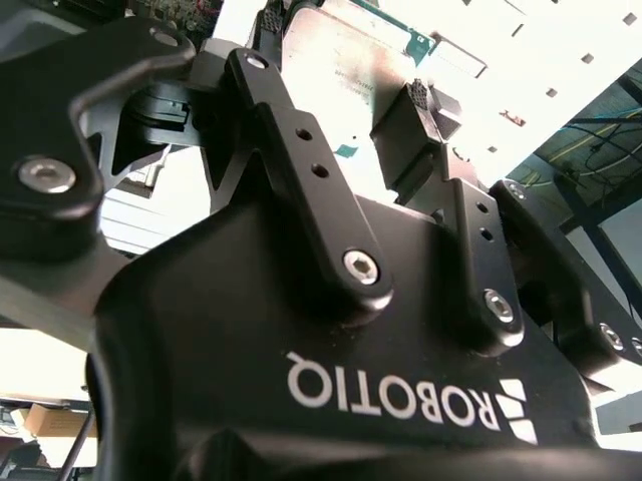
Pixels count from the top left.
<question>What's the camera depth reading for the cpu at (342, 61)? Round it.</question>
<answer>0.16 m</answer>
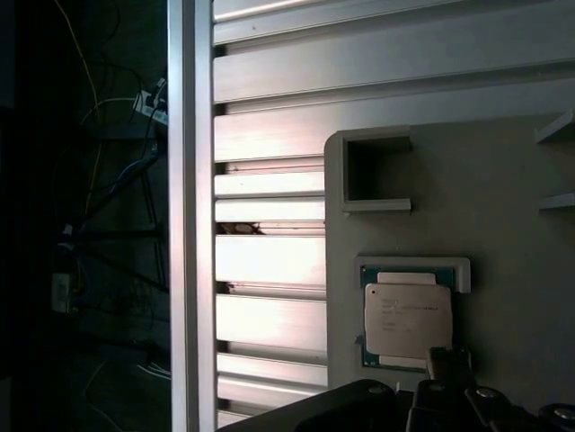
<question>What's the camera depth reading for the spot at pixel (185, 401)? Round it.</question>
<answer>0.25 m</answer>
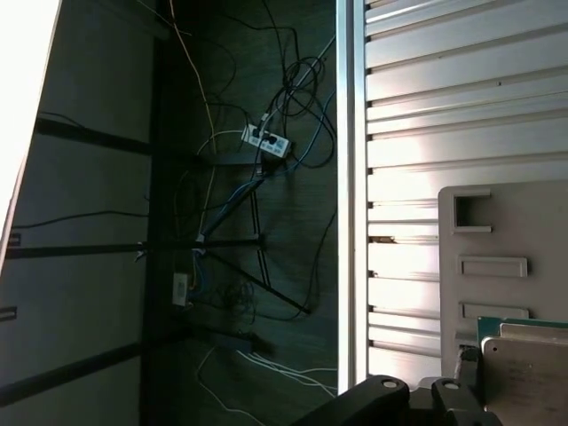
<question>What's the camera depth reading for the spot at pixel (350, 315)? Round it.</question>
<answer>0.39 m</answer>
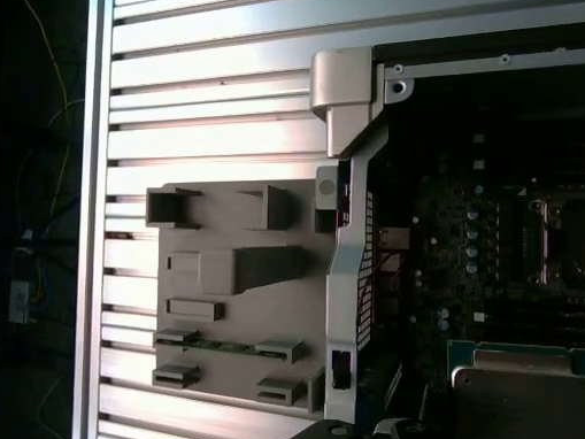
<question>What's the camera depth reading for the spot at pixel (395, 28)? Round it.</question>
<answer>0.37 m</answer>
